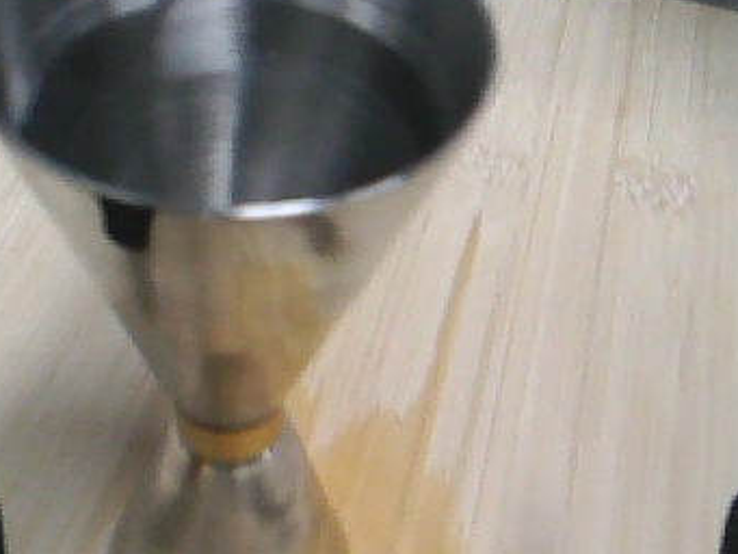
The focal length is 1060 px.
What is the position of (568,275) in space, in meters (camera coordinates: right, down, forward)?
(0.044, 0.000, 0.234)

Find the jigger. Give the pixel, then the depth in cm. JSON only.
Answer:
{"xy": [228, 321], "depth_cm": 10.1}

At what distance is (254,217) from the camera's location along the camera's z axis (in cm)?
8.4

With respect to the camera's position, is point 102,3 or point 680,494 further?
point 680,494

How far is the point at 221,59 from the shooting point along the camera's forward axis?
0.114 meters

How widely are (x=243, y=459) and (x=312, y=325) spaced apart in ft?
0.136

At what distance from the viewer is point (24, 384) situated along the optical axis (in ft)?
0.664

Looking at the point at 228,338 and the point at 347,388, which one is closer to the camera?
the point at 228,338

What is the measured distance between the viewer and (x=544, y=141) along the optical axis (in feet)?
0.860

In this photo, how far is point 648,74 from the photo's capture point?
0.932ft

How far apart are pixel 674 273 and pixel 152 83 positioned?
0.156 metres

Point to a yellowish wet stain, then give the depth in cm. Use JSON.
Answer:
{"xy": [390, 516], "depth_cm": 19.3}

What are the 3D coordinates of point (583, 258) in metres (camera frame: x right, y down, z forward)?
(0.048, -0.004, 0.238)

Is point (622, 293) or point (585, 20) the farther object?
point (585, 20)

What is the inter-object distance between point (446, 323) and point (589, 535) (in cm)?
5.2

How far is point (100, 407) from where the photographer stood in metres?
0.201

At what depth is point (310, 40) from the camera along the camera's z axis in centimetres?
11.3

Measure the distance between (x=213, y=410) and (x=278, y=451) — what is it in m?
0.024

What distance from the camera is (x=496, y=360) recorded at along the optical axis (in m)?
0.217
